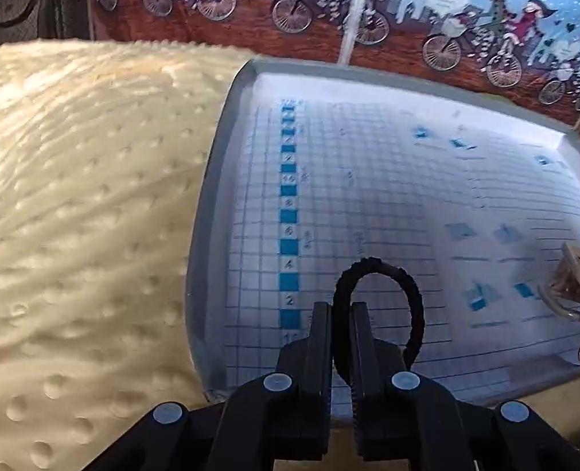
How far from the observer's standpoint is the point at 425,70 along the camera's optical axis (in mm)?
750

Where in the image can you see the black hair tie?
(380, 303)

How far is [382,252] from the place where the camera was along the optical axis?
0.623ft

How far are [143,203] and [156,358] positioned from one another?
83 mm

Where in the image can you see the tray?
(206, 237)

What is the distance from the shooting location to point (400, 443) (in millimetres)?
58

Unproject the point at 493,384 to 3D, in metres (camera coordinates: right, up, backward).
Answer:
(0.102, -0.079, -0.148)

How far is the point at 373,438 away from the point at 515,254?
19.8 cm

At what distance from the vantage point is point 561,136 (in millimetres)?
291

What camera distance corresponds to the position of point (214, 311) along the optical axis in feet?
0.477

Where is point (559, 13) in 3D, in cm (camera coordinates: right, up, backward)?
(61.2, 52.7, -52.2)

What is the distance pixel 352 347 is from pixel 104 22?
3.679ft

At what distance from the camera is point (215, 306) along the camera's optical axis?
15.0 cm

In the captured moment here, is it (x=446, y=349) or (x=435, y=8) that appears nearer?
(x=446, y=349)

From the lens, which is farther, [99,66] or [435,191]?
[99,66]

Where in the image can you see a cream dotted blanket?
(28, 226)

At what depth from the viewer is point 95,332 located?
13.1 cm

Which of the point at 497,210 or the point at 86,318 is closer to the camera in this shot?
the point at 86,318

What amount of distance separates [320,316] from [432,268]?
10.9cm

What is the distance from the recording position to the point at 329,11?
0.679 metres
